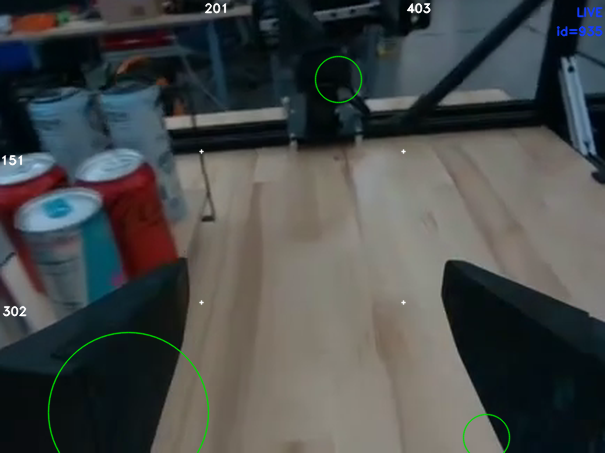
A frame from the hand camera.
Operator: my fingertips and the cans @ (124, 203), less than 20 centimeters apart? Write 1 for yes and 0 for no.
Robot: 0
